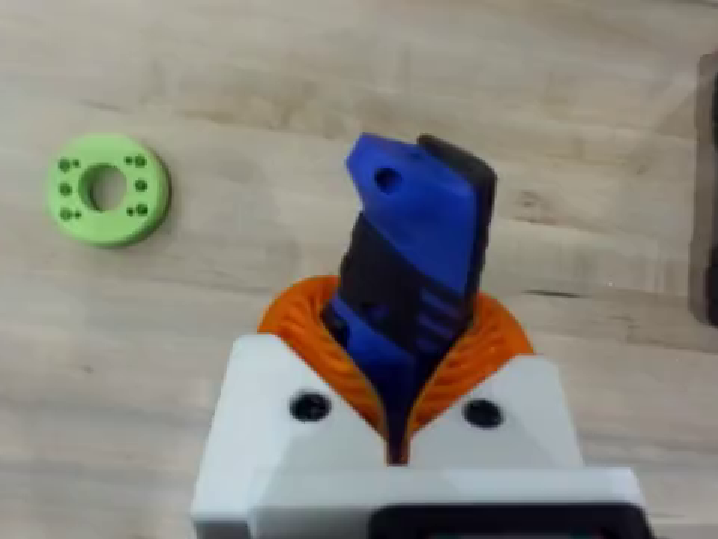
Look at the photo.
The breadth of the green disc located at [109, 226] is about 9.0 cm.
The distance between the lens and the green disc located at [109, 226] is 42.6 cm.
